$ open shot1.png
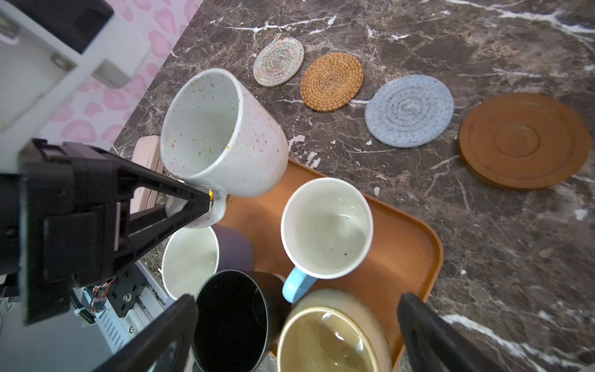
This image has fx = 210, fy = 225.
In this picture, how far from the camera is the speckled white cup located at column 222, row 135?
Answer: From the look of it, the speckled white cup located at column 222, row 135 is 23.2 cm from the camera.
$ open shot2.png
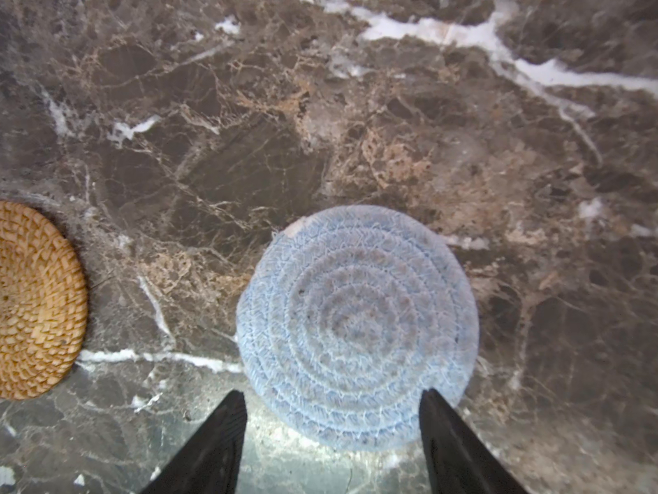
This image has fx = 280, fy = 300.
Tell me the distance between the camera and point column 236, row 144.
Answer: The range from the camera to point column 236, row 144 is 13.7 cm.
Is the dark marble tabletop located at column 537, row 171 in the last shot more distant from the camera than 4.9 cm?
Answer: Yes
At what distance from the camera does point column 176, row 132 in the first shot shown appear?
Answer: Seen from the camera, point column 176, row 132 in the first shot shown lies at a depth of 19.3 cm.
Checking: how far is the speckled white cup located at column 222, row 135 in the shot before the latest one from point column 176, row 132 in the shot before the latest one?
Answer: The distance separating the speckled white cup located at column 222, row 135 in the shot before the latest one and point column 176, row 132 in the shot before the latest one is roughly 4.8 cm.
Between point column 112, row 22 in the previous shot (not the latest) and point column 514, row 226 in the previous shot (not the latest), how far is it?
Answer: The estimated distance from point column 112, row 22 in the previous shot (not the latest) to point column 514, row 226 in the previous shot (not the latest) is 36.6 cm.
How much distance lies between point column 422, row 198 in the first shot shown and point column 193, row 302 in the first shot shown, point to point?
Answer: Measured in 3D, the distance from point column 422, row 198 in the first shot shown to point column 193, row 302 in the first shot shown is 26.4 cm.
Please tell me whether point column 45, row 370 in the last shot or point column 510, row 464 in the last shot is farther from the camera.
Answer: Of point column 45, row 370 in the last shot and point column 510, row 464 in the last shot, the one farther from the camera is point column 45, row 370 in the last shot.
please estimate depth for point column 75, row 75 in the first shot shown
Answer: From the look of it, point column 75, row 75 in the first shot shown is 10.2 cm from the camera.
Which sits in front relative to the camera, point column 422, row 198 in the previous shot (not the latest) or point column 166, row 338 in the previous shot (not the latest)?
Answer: For point column 422, row 198 in the previous shot (not the latest) versus point column 166, row 338 in the previous shot (not the latest), closer to the camera is point column 166, row 338 in the previous shot (not the latest).
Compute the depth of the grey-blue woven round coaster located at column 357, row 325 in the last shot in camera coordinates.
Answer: The z-distance from the camera to the grey-blue woven round coaster located at column 357, row 325 in the last shot is 12.5 cm.
